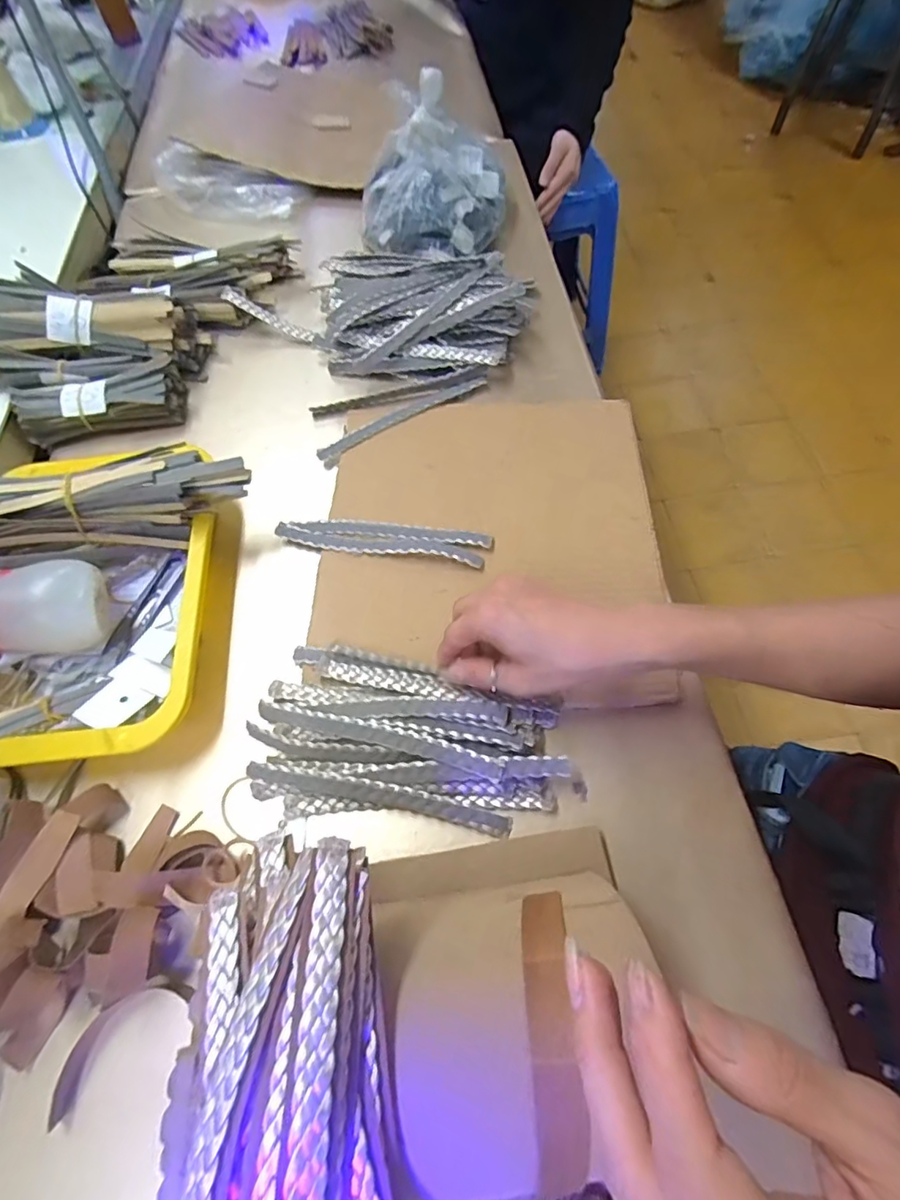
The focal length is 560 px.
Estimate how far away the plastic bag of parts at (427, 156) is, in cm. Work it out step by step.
Edge pixels: (431, 66), (431, 253)
Real span ≈ 20.4 cm
Apparent span = 253 - 66 = 187 px
Distance from the camera = focal length × real span / apparent span = 560 × 20.4 / 187 = 61.1 cm
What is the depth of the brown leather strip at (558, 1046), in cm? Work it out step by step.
Edge pixels: (545, 891), (566, 1192)
Real span ≈ 13.1 cm
Apparent span = √((566 - 545)² + (1192 - 891)²) = 302 px
Distance from the camera = focal length × real span / apparent span = 560 × 13.1 / 302 = 24.3 cm
